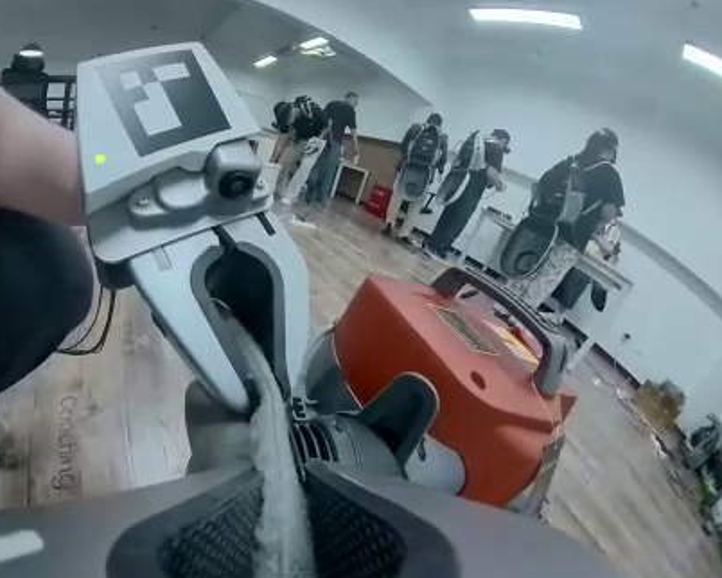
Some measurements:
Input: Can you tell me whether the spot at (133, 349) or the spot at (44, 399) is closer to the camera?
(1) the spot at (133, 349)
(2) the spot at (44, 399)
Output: 2
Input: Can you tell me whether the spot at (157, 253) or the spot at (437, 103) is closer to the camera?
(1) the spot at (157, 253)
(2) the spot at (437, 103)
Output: 1
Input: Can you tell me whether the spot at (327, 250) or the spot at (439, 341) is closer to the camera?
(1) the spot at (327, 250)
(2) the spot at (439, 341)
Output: 2
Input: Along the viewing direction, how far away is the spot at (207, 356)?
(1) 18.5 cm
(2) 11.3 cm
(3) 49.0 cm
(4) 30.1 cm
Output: 2
